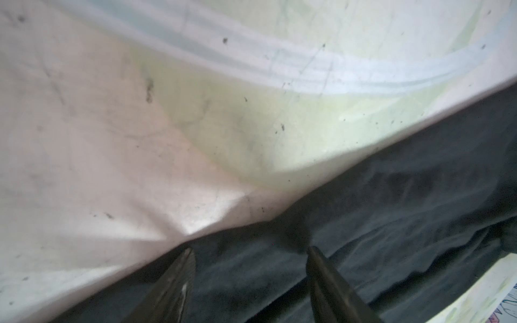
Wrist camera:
Query: how far is the cloth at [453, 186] away from the gripper tips
Give it in mm.
Result: 164 millimeters from the fingertips.
